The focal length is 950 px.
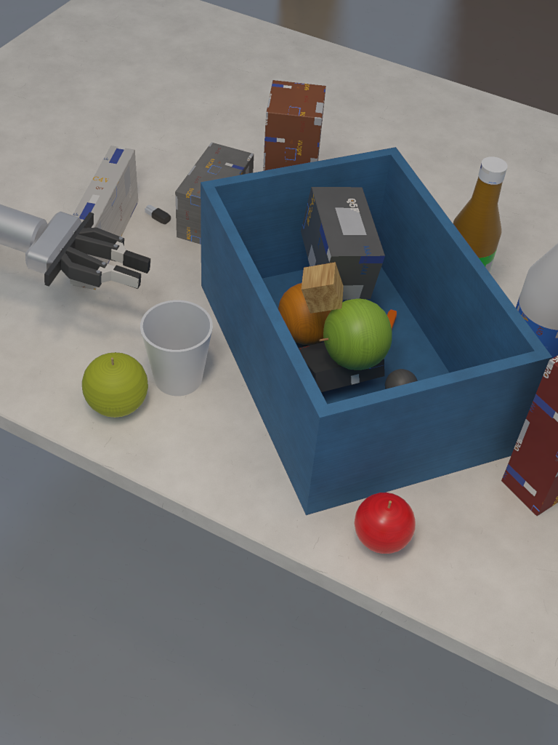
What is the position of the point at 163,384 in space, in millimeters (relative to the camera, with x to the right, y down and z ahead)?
(-136, 14, 1125)

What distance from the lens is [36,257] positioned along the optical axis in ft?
3.518

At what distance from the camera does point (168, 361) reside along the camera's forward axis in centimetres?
108.1

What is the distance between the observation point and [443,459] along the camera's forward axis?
3.467 feet

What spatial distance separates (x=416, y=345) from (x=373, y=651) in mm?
632

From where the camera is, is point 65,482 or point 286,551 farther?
point 65,482

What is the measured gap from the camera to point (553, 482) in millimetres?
1006

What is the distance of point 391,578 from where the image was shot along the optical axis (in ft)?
3.256

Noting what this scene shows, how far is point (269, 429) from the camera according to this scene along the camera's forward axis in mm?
1103

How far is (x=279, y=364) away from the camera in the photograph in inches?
39.41

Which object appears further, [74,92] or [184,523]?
[184,523]

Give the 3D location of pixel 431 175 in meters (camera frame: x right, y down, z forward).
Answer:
(0.235, -0.301, 1.459)

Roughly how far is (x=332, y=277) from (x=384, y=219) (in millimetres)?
246

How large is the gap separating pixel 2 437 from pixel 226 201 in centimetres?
89.9

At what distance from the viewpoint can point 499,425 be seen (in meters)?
1.046

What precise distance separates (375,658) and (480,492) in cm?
62.5
